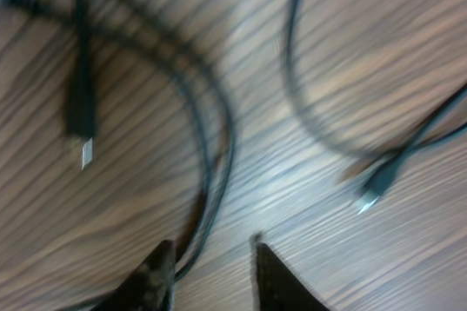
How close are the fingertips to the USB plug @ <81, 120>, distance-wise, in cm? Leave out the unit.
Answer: 9.3
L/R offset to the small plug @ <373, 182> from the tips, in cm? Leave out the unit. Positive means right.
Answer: 9.6
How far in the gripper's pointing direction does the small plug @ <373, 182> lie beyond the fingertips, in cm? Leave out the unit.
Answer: 7.7
